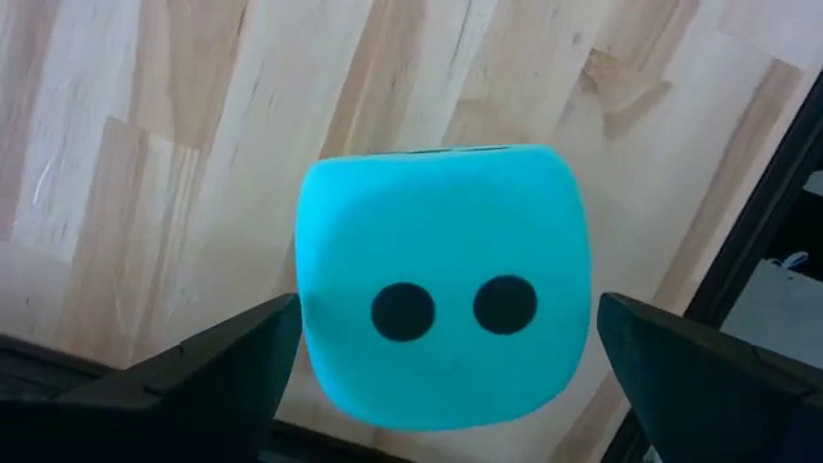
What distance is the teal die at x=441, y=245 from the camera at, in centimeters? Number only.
10
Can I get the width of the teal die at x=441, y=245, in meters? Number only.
0.07
